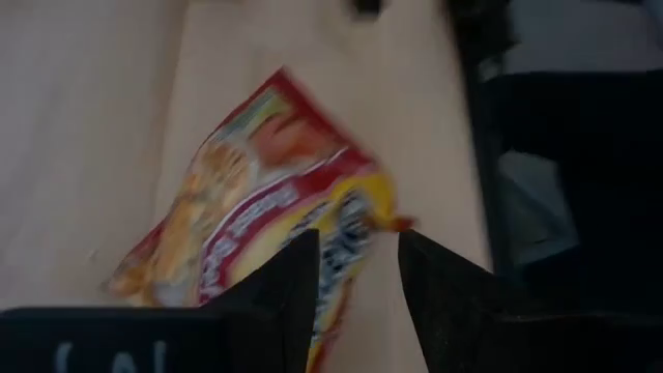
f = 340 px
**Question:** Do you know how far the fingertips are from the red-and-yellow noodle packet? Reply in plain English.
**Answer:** Right now, the red-and-yellow noodle packet is 55 mm from the gripper tips.

